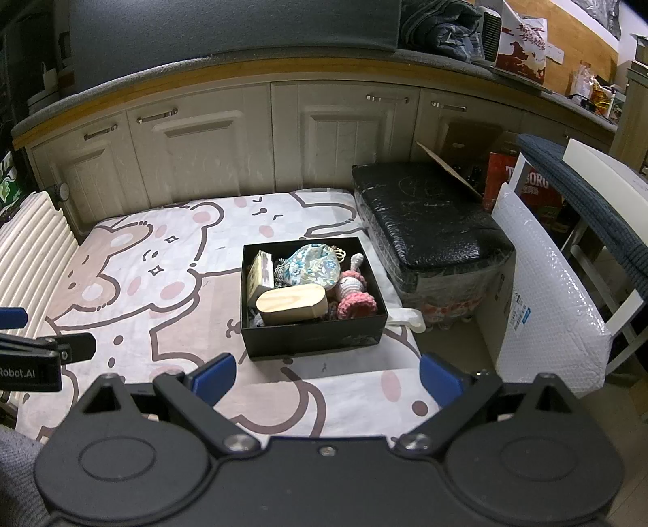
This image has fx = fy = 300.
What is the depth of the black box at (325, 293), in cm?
44.2
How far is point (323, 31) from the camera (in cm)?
44.8
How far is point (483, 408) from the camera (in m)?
0.067
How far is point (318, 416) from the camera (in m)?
0.365
